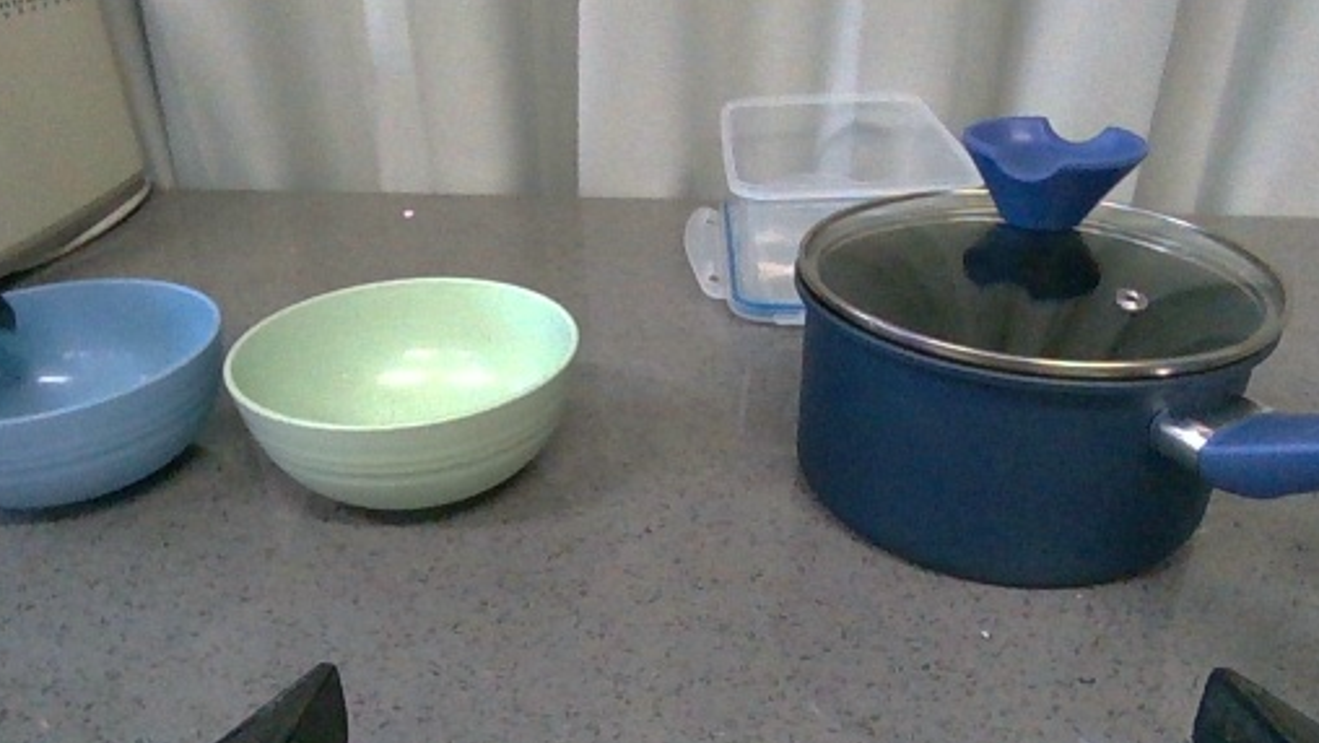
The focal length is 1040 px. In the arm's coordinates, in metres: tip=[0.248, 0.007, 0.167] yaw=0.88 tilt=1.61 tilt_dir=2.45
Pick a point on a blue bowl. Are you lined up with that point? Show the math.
Blue bowl: at (125, 411)
Going straight down, the gripper lands: below the image
Offset right in the image ~ -0.208 m
Offset up in the image ~ 0.258 m
Image right, in the arm's axes = (cos(yaw), sin(yaw)) = (cos(0.88), sin(0.88)) = (0.637, 0.771)
Image up, in the arm's axes = (-sin(yaw), cos(yaw)) = (-0.771, 0.637)
Move = offset right * image right + offset up * image up = -0.208 * (0.637, 0.771) + 0.258 * (-0.771, 0.637) = (-0.331, 0.004) m
New position = tip + move = (0.248, 0.007) + (-0.331, 0.004) = (-0.083, 0.011) m
Length of the move = sqrt((-0.331)**2 + 0.004**2) = 0.331 m
Lined up (within 0.02 m)? 0.331 >= 0.02, so no
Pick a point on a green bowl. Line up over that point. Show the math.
Green bowl: at (401, 396)
Going straight down, the gripper lands: below the image
Offset right in the image ~ -0.130 m
Offset up in the image ~ 0.338 m
Image right, in the arm's axes = (cos(yaw), sin(yaw)) = (cos(0.88), sin(0.88)) = (0.637, 0.771)
Image up, in the arm's axes = (-sin(yaw), cos(yaw)) = (-0.771, 0.637)
Move = offset right * image right + offset up * image up = -0.130 * (0.637, 0.771) + 0.338 * (-0.771, 0.637) = (-0.343, 0.115) m
New position = tip + move = (0.248, 0.007) + (-0.343, 0.115) = (-0.095, 0.122) m
Length of the move = sqrt((-0.343)**2 + 0.115**2) = 0.362 m
Lined up before moving (within 0.02 m)? 0.362 >= 0.02, so no
